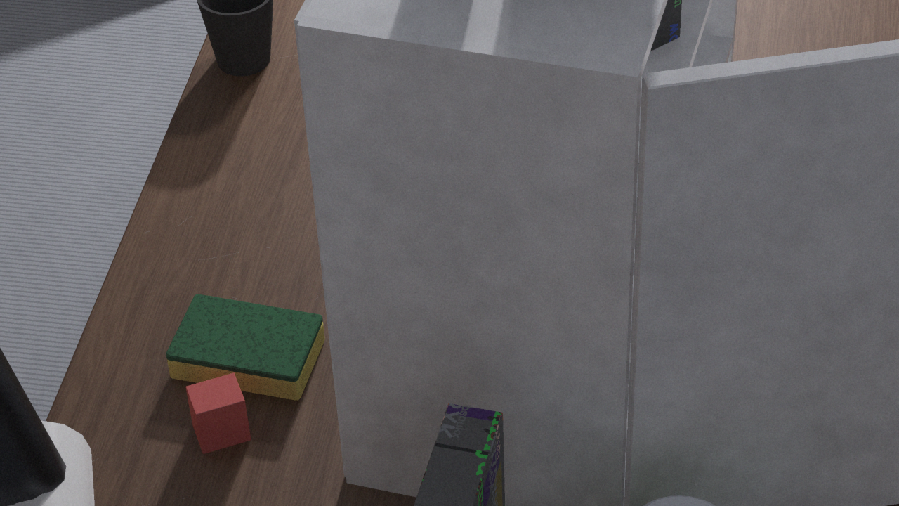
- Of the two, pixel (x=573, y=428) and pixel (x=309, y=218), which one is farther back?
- pixel (x=309, y=218)
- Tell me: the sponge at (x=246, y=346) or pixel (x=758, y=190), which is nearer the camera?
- pixel (x=758, y=190)
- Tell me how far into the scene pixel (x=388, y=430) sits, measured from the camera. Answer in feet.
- 4.6 ft
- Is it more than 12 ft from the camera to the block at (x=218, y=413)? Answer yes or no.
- no
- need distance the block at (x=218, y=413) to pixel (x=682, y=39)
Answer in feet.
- 1.4 ft
